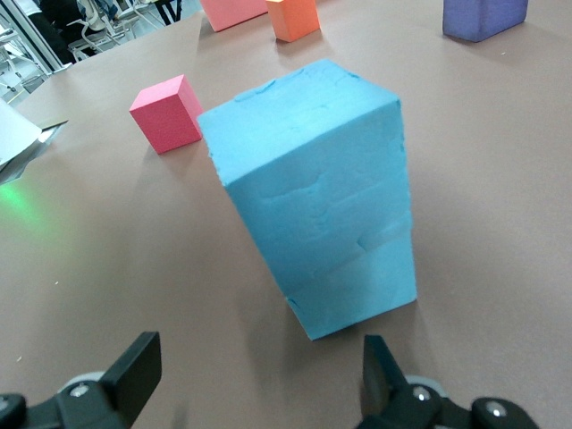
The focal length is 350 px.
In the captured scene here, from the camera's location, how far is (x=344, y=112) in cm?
11.1

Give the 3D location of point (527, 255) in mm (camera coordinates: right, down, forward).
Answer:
(130, 21, 187)

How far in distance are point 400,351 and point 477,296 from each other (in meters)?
0.050

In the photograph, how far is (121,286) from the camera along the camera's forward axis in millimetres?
270

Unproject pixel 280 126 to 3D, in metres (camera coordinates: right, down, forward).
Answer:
(-0.003, -0.031, 0.119)

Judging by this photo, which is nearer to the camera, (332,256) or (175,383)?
(332,256)

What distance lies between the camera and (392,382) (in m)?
0.113

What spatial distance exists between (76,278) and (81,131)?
382 mm

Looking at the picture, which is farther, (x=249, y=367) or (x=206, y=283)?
(x=206, y=283)

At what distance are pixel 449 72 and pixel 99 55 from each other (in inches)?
42.96

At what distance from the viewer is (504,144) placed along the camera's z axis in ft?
0.827

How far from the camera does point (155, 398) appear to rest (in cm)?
19.4

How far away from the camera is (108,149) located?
19.12 inches

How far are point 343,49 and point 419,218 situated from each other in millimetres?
344

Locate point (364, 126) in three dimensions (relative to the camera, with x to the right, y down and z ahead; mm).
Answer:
(24, -28, 108)

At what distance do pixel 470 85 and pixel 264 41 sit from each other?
417 millimetres

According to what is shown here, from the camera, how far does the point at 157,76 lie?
2.233 ft

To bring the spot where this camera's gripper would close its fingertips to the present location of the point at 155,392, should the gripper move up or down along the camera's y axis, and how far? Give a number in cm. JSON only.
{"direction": "down", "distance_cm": 4.2}

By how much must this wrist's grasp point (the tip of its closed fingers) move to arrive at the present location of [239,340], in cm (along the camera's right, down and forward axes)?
(-1.8, 1.4, 4.1)

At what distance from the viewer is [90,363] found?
22.5cm

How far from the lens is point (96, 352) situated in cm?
23.0

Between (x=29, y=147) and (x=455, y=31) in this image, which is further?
(x=29, y=147)

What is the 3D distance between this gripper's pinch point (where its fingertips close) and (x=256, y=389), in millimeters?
36

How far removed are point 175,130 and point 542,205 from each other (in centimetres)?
35.7

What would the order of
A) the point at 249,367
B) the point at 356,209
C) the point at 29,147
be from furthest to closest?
the point at 29,147 → the point at 249,367 → the point at 356,209

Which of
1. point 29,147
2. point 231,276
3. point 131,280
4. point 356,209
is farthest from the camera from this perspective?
point 29,147

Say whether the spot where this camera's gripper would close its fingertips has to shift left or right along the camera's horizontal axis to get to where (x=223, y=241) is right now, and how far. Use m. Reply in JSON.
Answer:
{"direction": "left", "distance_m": 0.040}
